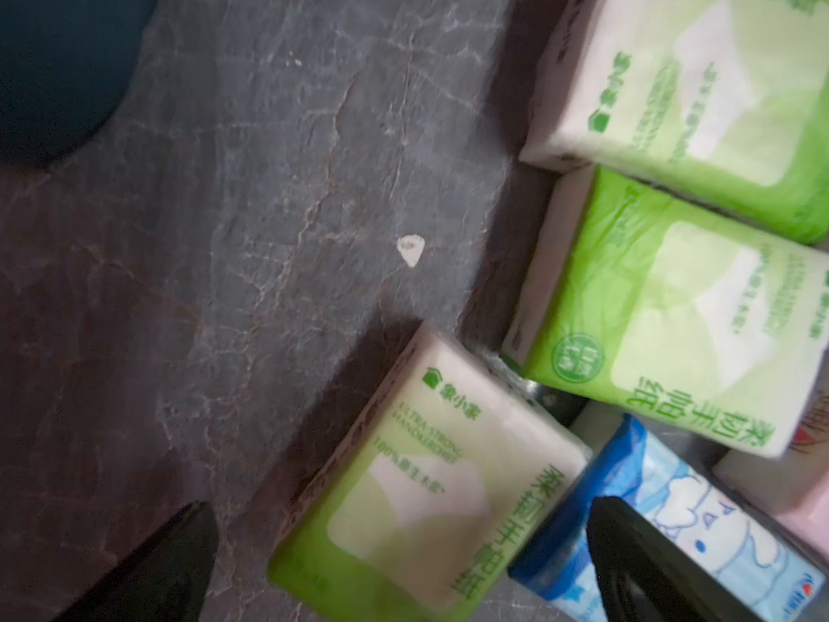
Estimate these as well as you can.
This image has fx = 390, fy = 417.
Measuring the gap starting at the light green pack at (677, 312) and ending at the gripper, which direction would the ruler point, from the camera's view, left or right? Left
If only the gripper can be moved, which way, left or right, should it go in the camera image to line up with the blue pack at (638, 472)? Right
